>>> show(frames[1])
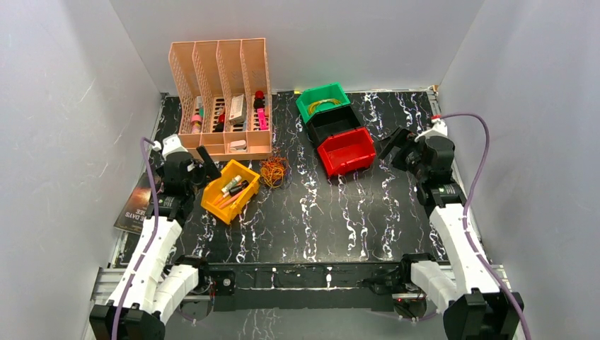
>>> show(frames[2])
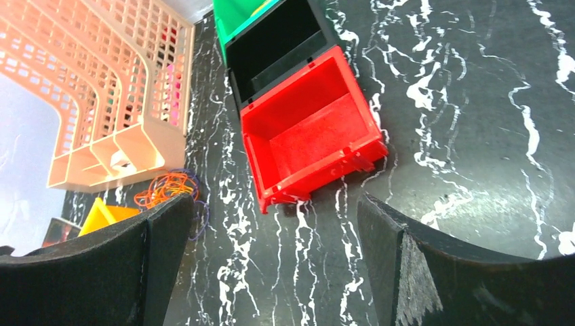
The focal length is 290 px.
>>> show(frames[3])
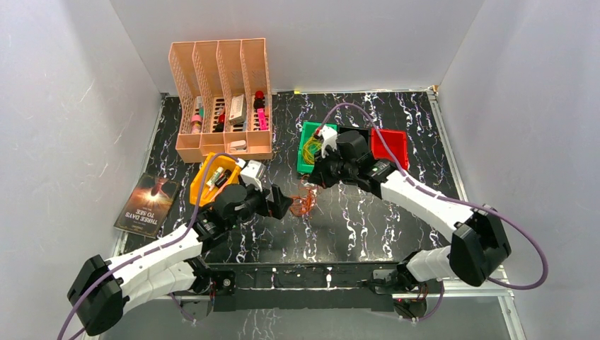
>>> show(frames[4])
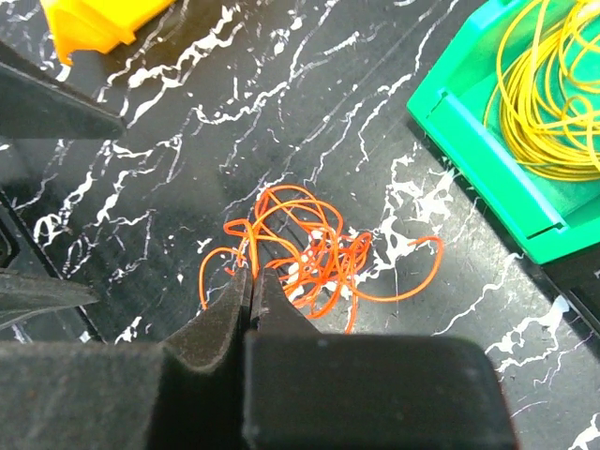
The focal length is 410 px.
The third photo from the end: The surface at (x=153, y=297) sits 10.4 centimetres from the camera.
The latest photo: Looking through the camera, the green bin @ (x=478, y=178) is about 23.6 centimetres away.
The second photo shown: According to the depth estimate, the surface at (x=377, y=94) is 36.5 centimetres from the camera.
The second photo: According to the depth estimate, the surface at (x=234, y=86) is 44.7 centimetres from the camera.
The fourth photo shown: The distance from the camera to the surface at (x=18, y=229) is 38.4 centimetres.
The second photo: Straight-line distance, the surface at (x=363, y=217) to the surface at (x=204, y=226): 37.8 centimetres.
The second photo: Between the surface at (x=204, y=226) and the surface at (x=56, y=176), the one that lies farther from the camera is the surface at (x=56, y=176).
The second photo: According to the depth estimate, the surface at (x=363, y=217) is 13.4 centimetres from the camera.
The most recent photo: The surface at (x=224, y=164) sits 32.1 centimetres from the camera.
